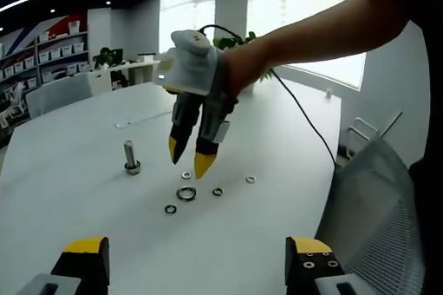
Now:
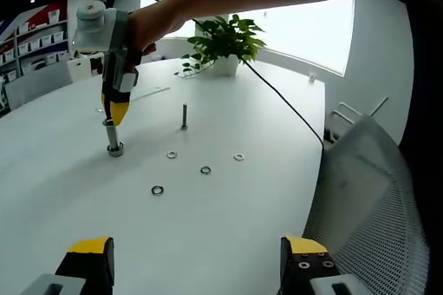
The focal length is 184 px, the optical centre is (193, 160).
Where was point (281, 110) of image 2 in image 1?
[296, 129]
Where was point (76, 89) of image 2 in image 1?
[97, 103]
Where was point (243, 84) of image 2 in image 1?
[260, 103]
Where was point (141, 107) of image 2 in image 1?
[158, 126]
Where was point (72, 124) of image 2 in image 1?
[91, 139]
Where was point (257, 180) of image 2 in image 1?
[268, 202]
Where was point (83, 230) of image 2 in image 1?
hidden
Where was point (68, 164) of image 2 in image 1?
[86, 178]
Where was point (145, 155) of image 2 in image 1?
[160, 174]
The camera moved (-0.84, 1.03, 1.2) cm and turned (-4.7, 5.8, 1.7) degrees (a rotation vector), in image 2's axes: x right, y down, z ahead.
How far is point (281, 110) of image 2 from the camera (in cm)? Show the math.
In image 1: (296, 129)
Lens distortion: too large to triangulate
Estimated depth ≈ 57.2 cm
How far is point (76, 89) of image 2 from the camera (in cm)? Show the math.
In image 1: (97, 103)
Lens distortion: too large to triangulate
Estimated depth ≈ 72.0 cm
